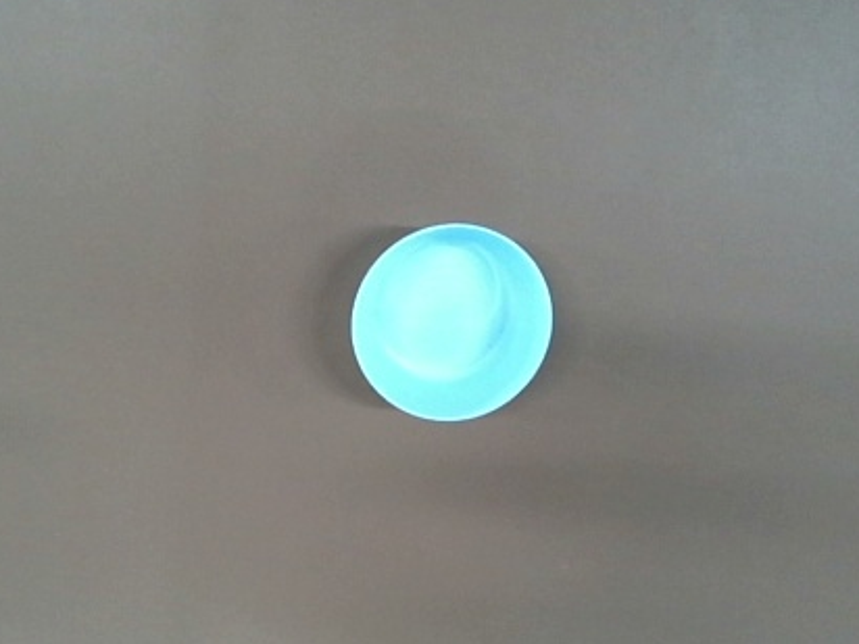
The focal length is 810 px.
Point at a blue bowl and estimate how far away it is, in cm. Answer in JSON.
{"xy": [451, 309], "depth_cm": 51.8}
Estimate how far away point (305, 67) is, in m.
0.470
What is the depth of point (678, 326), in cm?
52.9
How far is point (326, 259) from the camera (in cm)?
50.7
